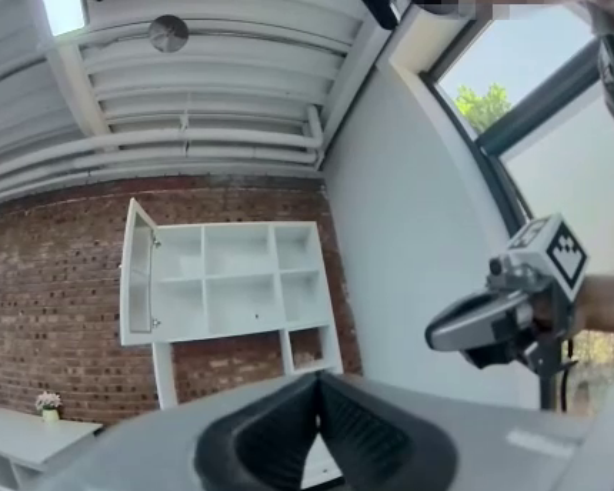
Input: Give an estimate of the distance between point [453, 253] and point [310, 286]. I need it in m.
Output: 0.93
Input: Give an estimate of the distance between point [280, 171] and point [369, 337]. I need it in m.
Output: 1.56
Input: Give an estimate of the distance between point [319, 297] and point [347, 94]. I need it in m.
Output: 1.41
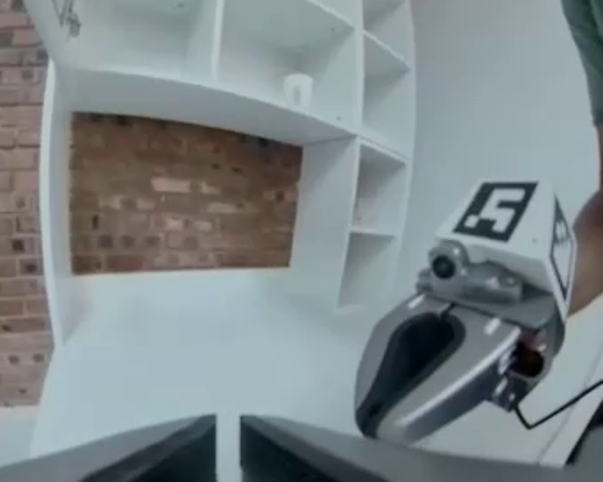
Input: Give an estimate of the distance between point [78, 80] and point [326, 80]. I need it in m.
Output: 0.68
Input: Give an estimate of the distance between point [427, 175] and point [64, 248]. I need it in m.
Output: 1.39
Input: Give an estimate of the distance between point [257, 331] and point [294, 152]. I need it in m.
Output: 0.70
